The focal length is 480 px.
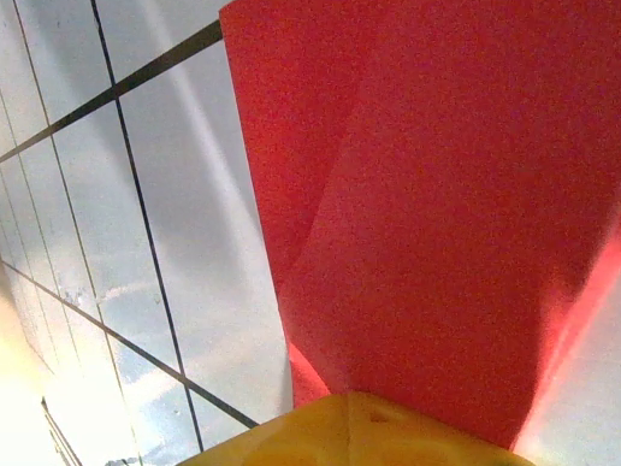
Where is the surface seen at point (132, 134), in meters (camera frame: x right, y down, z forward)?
(-0.055, -0.030, 0.150)

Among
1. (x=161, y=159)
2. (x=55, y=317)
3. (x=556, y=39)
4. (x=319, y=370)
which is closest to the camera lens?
(x=556, y=39)

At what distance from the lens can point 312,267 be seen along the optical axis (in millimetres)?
91

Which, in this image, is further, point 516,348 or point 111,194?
point 111,194

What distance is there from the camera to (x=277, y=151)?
0.296 feet

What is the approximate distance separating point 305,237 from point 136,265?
0.111m

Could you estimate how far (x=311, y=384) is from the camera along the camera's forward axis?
0.101 m

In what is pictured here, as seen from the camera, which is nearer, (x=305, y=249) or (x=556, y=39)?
(x=556, y=39)

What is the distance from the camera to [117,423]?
0.949ft

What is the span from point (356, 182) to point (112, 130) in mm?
117

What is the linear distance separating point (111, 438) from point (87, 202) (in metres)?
0.186

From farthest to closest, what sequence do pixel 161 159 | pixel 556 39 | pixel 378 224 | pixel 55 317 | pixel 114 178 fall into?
1. pixel 55 317
2. pixel 114 178
3. pixel 161 159
4. pixel 378 224
5. pixel 556 39

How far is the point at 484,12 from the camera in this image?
5.3cm

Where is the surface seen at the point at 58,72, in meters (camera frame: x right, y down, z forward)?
(-0.101, -0.064, 0.197)

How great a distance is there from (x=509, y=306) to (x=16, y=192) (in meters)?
0.382

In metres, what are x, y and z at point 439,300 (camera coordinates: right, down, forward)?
(0.019, 0.010, 0.070)

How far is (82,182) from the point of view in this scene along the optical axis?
210mm

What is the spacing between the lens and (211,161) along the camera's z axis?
0.115m

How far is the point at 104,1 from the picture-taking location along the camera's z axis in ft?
0.466

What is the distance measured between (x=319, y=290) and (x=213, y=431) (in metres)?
0.096

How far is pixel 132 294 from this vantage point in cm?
19.4

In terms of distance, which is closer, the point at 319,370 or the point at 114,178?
the point at 319,370
